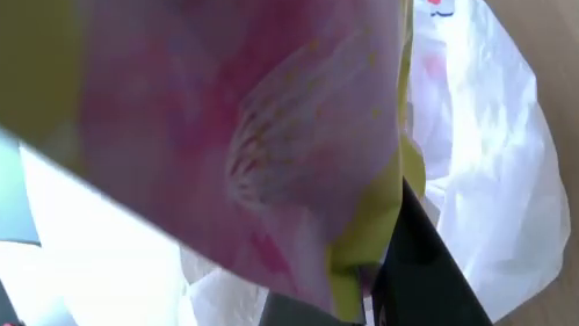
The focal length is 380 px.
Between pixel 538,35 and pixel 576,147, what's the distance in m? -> Around 0.110 m.
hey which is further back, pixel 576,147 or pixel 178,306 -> Pixel 576,147.
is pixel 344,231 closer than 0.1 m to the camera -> Yes.
